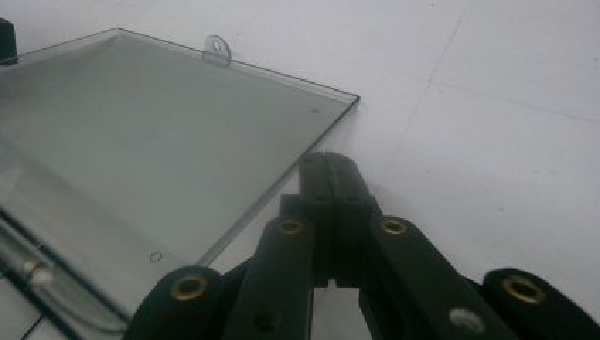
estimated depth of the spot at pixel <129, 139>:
15 centimetres.
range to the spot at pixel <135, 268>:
11 centimetres.
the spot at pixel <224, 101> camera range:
16 centimetres.
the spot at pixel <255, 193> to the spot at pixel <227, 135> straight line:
4 centimetres.
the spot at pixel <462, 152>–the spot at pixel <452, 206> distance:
3 centimetres.
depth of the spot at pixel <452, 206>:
12 centimetres.
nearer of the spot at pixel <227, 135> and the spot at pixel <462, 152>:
The spot at pixel <462, 152>.
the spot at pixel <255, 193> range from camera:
13 centimetres.
